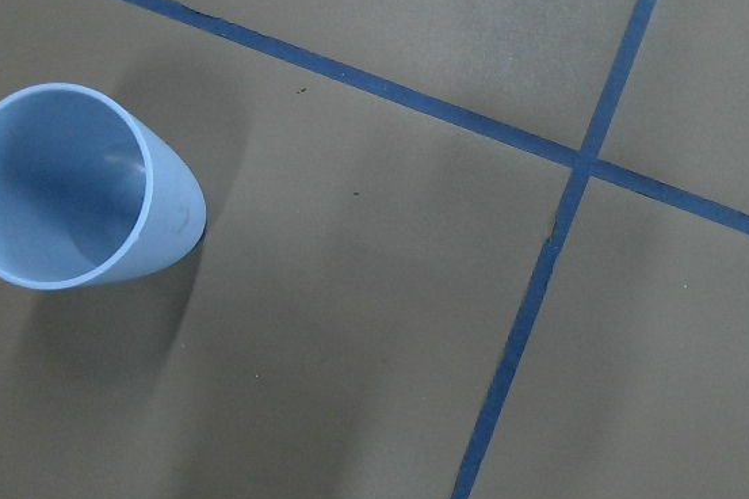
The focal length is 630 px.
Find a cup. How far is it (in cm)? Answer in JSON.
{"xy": [71, 197], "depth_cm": 30.5}
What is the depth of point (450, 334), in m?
0.334
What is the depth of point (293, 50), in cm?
34.6
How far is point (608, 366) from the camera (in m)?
0.330
